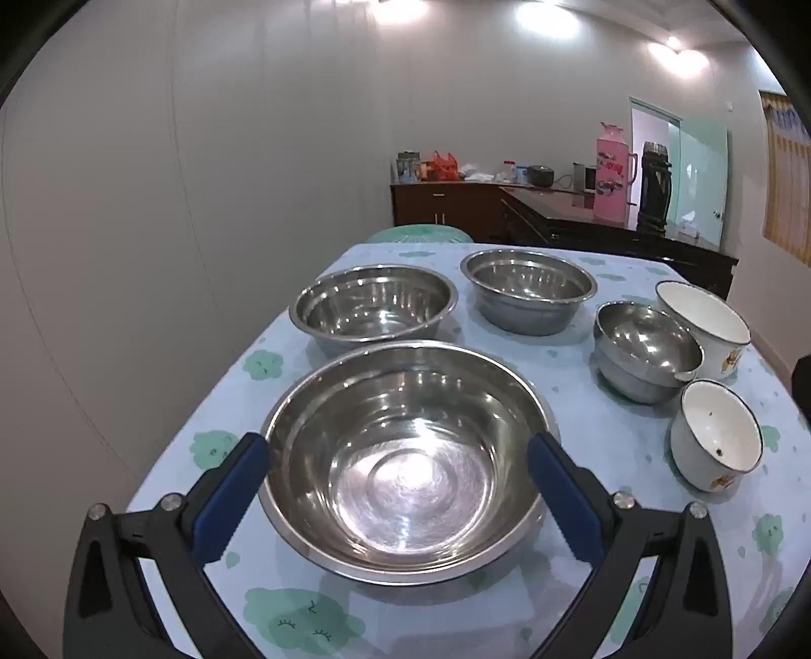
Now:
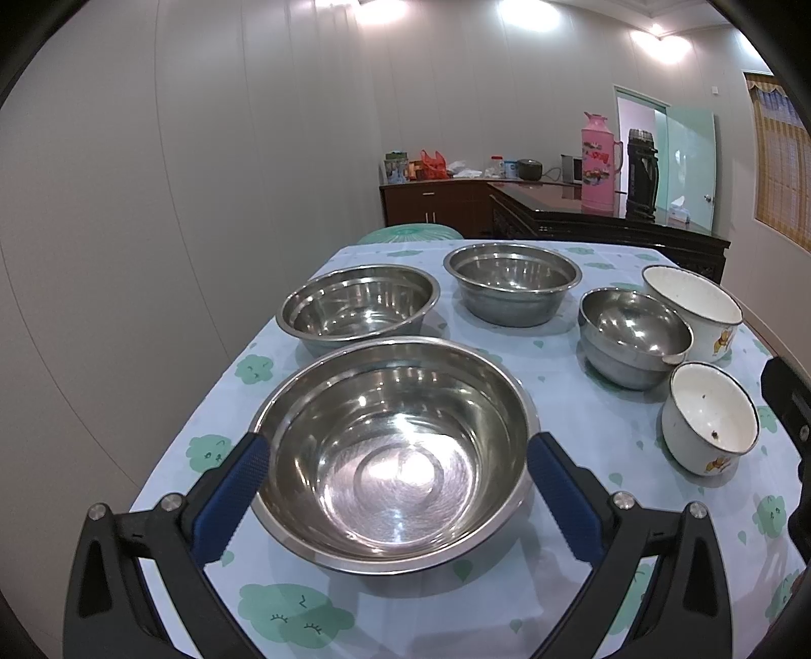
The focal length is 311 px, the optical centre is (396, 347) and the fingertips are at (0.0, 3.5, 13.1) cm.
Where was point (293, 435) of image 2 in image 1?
[306, 436]
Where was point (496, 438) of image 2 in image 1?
[515, 451]
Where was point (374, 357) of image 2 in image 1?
[395, 359]
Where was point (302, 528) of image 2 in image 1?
[313, 532]
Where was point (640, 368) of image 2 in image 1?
[652, 383]
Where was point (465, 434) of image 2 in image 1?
[483, 445]
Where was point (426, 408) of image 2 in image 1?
[446, 415]
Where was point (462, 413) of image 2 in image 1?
[482, 423]
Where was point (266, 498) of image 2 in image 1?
[279, 500]
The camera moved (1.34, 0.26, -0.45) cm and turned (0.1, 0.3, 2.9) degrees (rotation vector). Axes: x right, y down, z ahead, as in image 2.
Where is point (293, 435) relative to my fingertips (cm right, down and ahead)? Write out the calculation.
Match in image 1: (306, 436)
Lens distortion: too large to triangulate
Depth by eye ~ 20.6 cm
Right of the camera ~ -7.3 cm
Down from the camera ~ 6.3 cm
Offset = (right, down, depth) - fingertips = (-7.3, 6.3, 20.6) - (0.0, 3.5, 13.1) = (-7.3, 2.8, 7.5) cm
Would the fingertips close on that exact spot? no
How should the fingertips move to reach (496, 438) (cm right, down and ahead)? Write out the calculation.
Match in image 1: (515, 451)
Lens distortion: too large to triangulate
Depth by eye ~ 19.4 cm
Right of the camera ~ 6.8 cm
Down from the camera ~ 6.1 cm
Offset = (right, down, depth) - fingertips = (6.8, 6.1, 19.4) - (0.0, 3.5, 13.1) = (6.8, 2.6, 6.3) cm
Would the fingertips close on that exact spot? no
